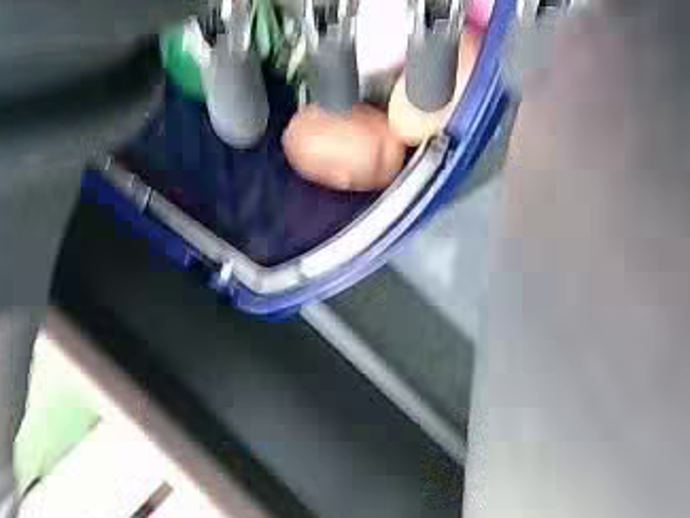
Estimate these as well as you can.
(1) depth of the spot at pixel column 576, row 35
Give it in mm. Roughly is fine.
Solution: 119
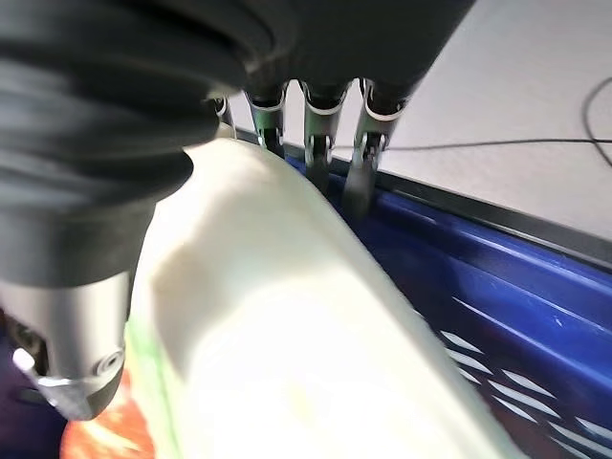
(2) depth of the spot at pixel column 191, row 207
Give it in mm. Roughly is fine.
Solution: 117
